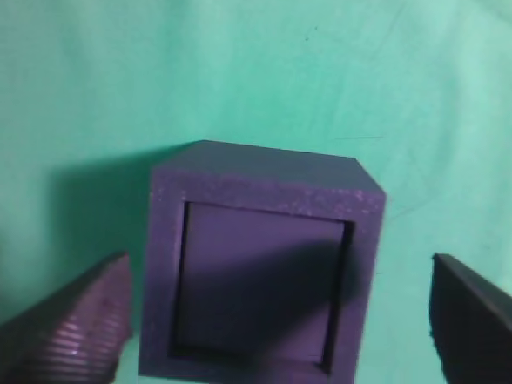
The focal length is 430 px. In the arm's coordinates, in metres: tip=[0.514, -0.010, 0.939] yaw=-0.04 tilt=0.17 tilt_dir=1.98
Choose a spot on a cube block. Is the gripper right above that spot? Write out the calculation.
Cube block: at (260, 284)
Where the gripper would land: (281, 201)
Gap right in the picture ≈ -0.009 m
Gap up in the picture ≈ -0.033 m
Picture right, in the arm's axes = (cos(yaw), sin(yaw)) = (cos(-0.04), sin(-0.04)) = (0.999, -0.040)
Picture up, in the arm's axes = (-sin(yaw), cos(yaw)) = (0.040, 0.999)
Move = gap right · picture right + gap up · picture up = -0.009 · (0.999, -0.040) + (-0.033) · (0.040, 0.999) = (-0.010, -0.033) m
New position = tip + move = (0.514, -0.010) + (-0.010, -0.033) = (0.504, -0.043) m
Distance to move = √((-0.010)² + (-0.033)²) = 0.034 m
Lined up (within 0.02 m)? 0.034 ≥ 0.02, so no
